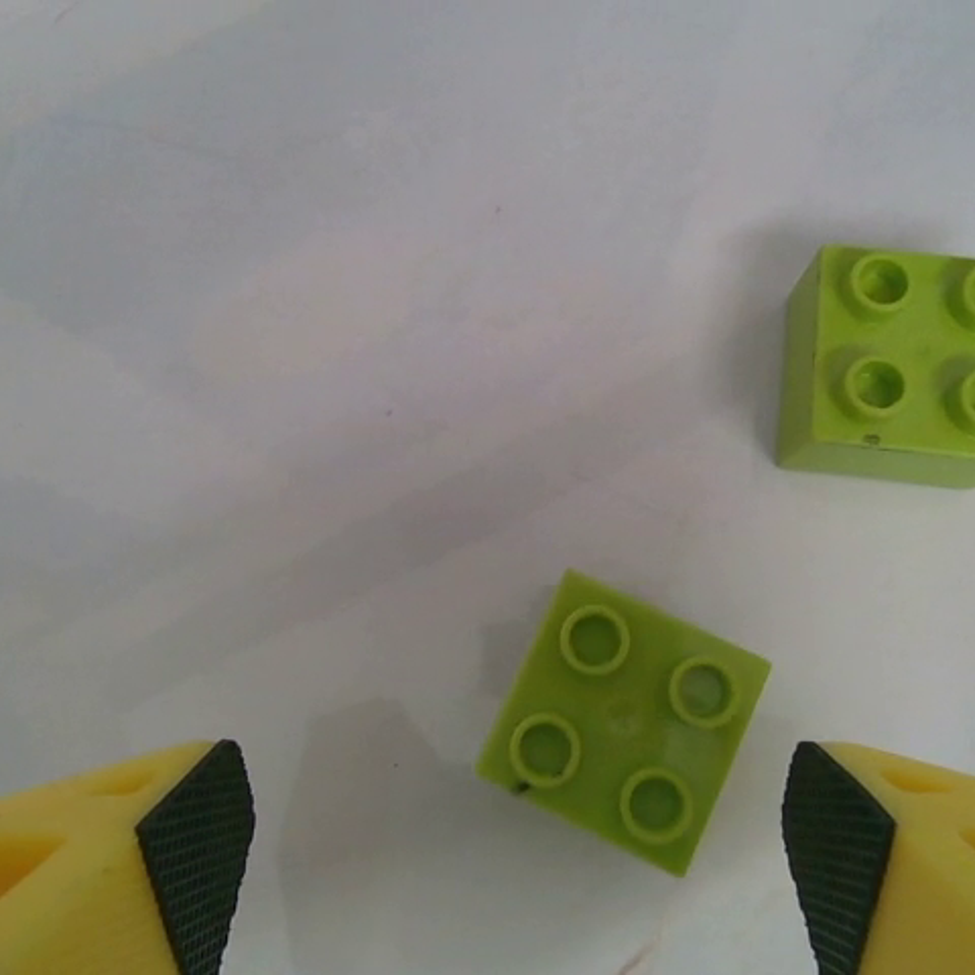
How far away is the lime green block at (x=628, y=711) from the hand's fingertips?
2.2 cm
